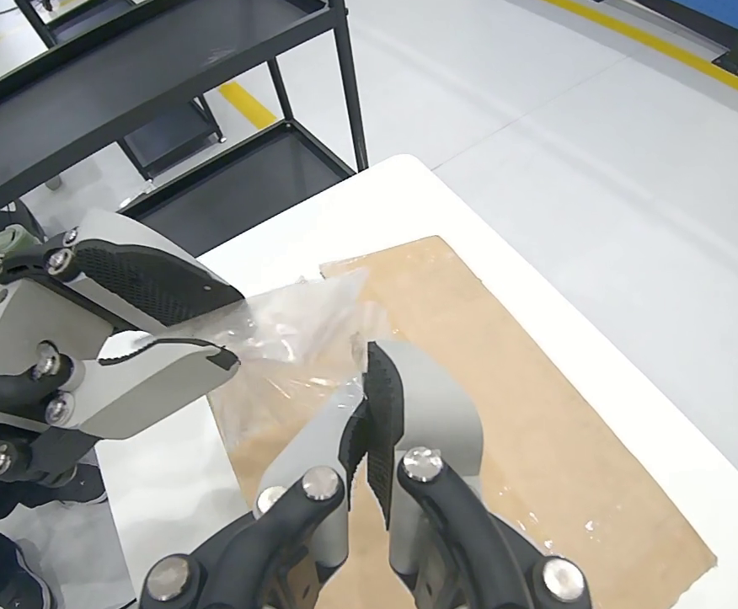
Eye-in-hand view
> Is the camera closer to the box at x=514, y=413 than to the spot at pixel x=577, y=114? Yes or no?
yes
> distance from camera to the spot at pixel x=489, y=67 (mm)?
Roughly 1827 millimetres.
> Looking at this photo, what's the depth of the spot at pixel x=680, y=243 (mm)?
Roughly 1230 millimetres from the viewpoint.
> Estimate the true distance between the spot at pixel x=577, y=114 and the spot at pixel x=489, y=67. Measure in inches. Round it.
Estimated: 18 inches.
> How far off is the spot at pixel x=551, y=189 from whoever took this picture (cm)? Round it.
It's about 141 centimetres away.
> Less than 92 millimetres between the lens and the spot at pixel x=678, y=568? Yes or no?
no
